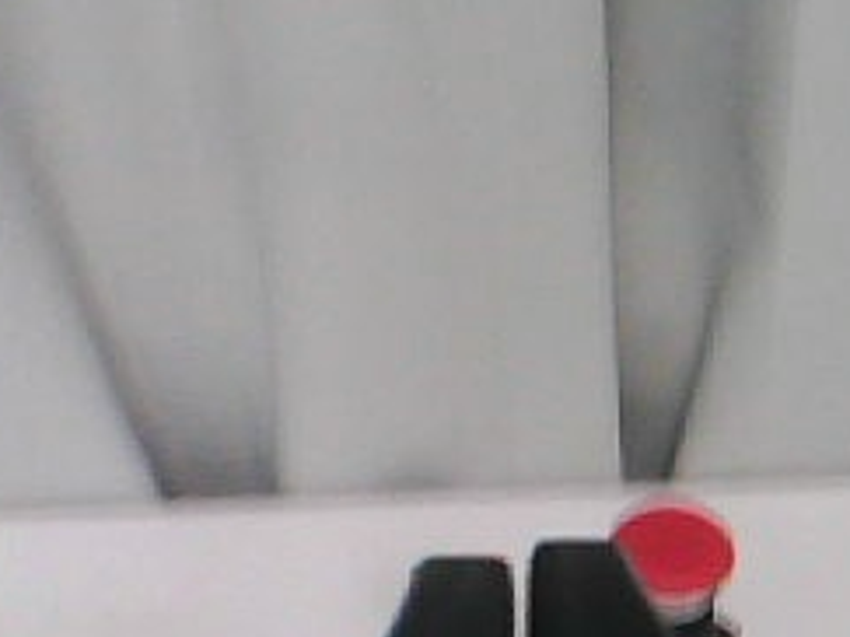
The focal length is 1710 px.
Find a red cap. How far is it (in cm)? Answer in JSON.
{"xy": [676, 547], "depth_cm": 51.5}
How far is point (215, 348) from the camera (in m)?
0.609
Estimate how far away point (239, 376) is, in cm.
61.4
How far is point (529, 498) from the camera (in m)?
0.636
